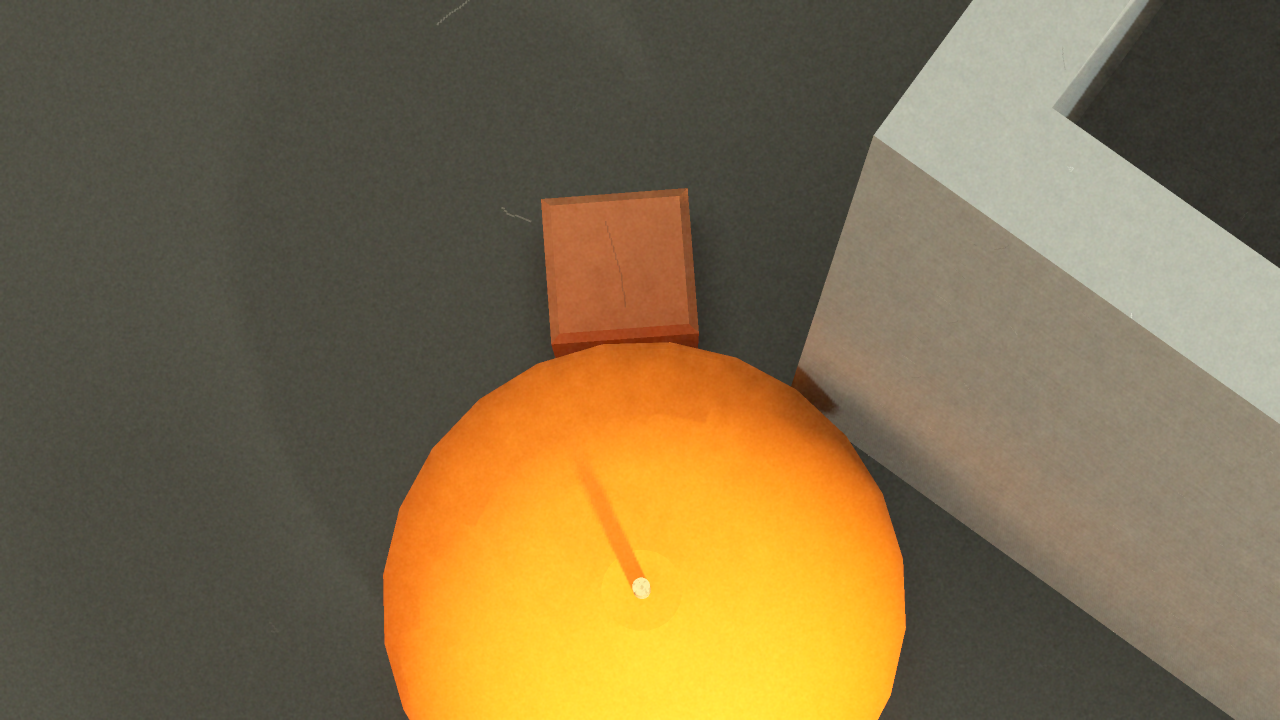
Question: Depth reading at the point at [65, 474]?
A. 103.4 cm B. 51.2 cm
Answer: B

Question: Depth reading at the cube near [620, 270]?
A. 49.1 cm B. 74.8 cm
Answer: A

Question: Depth reading at the point at [33, 671]?
A. 50.8 cm B. 17.6 cm C. 29.9 cm D. 86.3 cm
Answer: A

Question: Depth reading at the point at [759, 433]?
A. 21.0 cm B. 44.7 cm C. 201.9 cm D. 95.0 cm
Answer: B

Question: Depth reading at the point at [1272, 149]?
A. 51.4 cm B. 21.0 cm C. 80.3 cm D. 32.9 cm
Answer: A

Question: Depth reading at the point at [1094, 125]?
A. 51.5 cm B. 243.9 cm C. 112.1 cm D. 23.7 cm
Answer: A

Question: the depth at the point at [1085, 115]?
A. 26.0 cm B. 51.5 cm
Answer: B

Question: From this vantage point, how far off is the point at [1260, 709]?
A. 47.4 cm B. 74.7 cm
Answer: A

